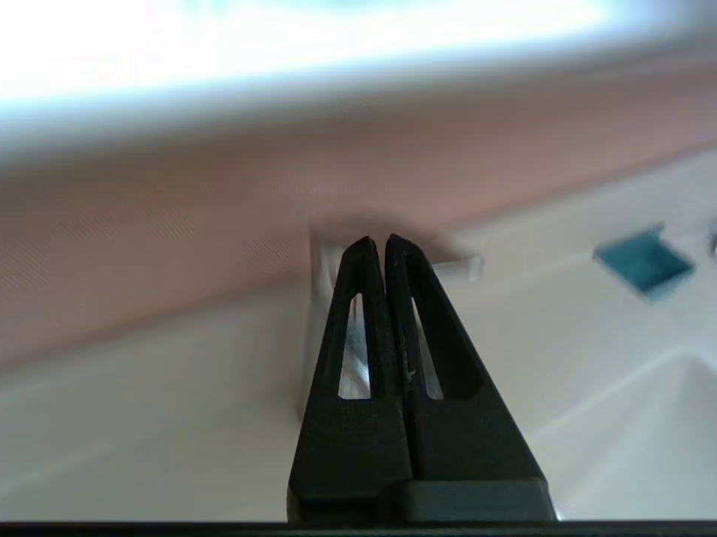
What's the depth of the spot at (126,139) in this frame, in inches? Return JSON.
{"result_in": 8.6}
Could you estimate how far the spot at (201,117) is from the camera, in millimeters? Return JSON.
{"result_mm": 230}
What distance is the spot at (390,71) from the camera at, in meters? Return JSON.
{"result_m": 0.268}
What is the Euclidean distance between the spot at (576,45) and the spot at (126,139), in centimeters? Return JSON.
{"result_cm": 29.0}
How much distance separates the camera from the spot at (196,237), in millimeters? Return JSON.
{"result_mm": 269}
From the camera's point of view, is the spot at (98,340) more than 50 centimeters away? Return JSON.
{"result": false}
